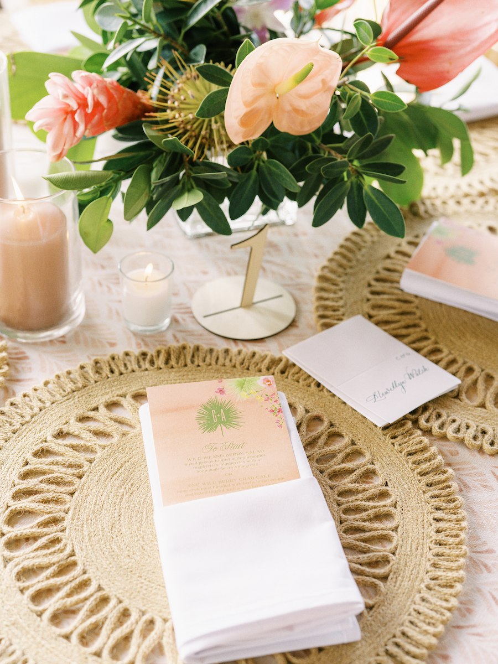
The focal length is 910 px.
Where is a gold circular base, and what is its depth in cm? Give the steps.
Position in the image: (239, 318)
Endpoints: (192, 305), (294, 312)
Size in the image = √((294 − 192)² + (312 − 305)²) = 102 px
Physical size ≈ 9.8 cm
Depth = focal length × physical size / size in the image = 910 × 9.8 / 102 = 87.4 cm
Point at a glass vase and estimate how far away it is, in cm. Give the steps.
Position in the image: (243, 221)
Endpoints: (180, 228), (296, 212)
Size in the image = √((296 − 180)² + (228 − 212)²) = 117 px
Physical size ≈ 12.5 cm
Depth = focal length × physical size / size in the image = 910 × 12.5 / 117 = 97.2 cm
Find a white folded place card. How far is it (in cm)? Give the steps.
Position in the image: (371, 369)
Endpoints: (291, 346), (442, 394)
Size in the image = √((442 − 291)² + (394 − 346)²) = 158 px
Physical size ≈ 14.2 cm
Depth = focal length × physical size / size in the image = 910 × 14.2 / 158 = 81.8 cm
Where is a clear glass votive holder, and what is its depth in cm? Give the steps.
Position in the image: (146, 291)
Endpoints: (145, 251), (147, 333)
Size in the image = √((147 − 145)² + (333 − 251)²) = 82 px
Physical size ≈ 7.5 cm
Depth = focal length × physical size / size in the image = 910 × 7.5 / 82 = 83.2 cm
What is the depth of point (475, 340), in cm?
86.8
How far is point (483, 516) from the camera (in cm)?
72.0
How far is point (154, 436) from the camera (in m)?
0.719
